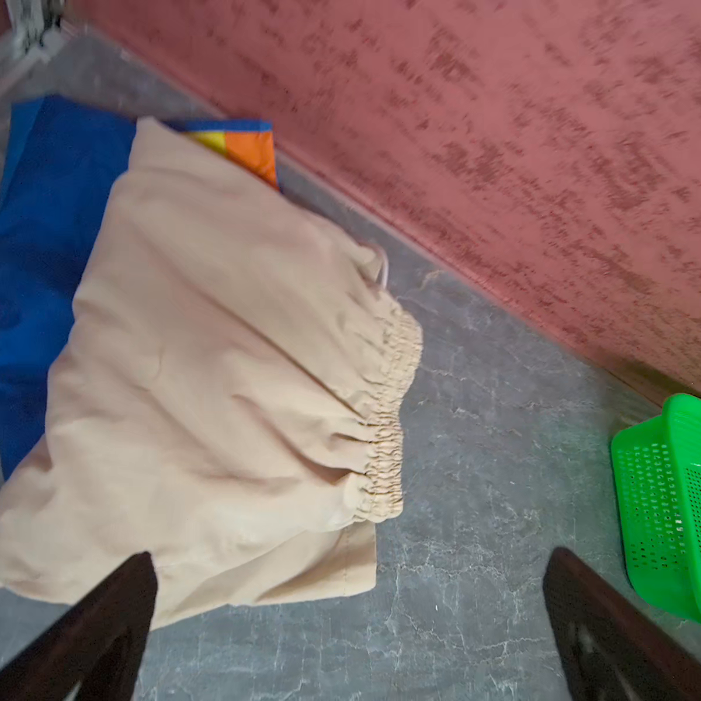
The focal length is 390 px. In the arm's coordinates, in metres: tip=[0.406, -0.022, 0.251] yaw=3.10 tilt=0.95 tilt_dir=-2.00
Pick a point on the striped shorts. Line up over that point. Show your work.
Striped shorts: pixel (47, 254)
Going straight down, the gripper lands at: (213, 544)
Gap right in the image ≈ -0.125 m
Gap up in the image ≈ 0.173 m
Image right, in the arm's axes = (cos(yaw), sin(yaw)) = (cos(3.10), sin(3.10)) = (-0.999, 0.042)
Image up, in the arm's axes = (-sin(yaw), cos(yaw)) = (-0.042, -0.999)
Move = gap right × image right + gap up × image up = -0.125 × (-0.999, 0.042) + 0.173 × (-0.042, -0.999) = (0.118, -0.178) m
Goal = tip + move = (0.406, -0.022) + (0.118, -0.178) = (0.524, -0.200) m
Length of the move = √(0.118² + (-0.178)²) = 0.214 m
Lined up before the move (within 0.02 m)? 0.214 ≥ 0.02, so no
